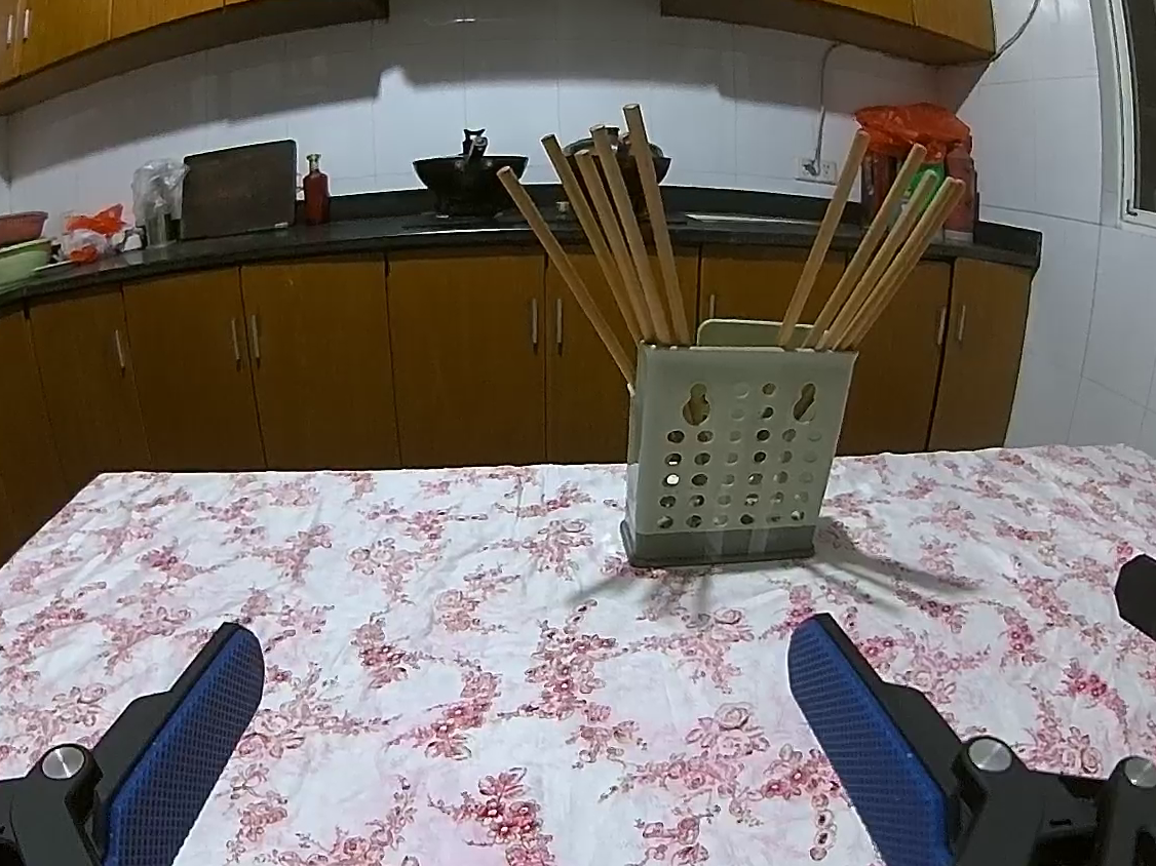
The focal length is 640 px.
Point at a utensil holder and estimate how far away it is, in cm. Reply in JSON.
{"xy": [736, 418], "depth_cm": 35.4}
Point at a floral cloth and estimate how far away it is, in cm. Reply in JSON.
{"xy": [531, 820], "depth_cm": 22.1}
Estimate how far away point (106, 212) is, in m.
1.783
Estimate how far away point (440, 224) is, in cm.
156.3
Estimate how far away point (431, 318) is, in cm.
150.3
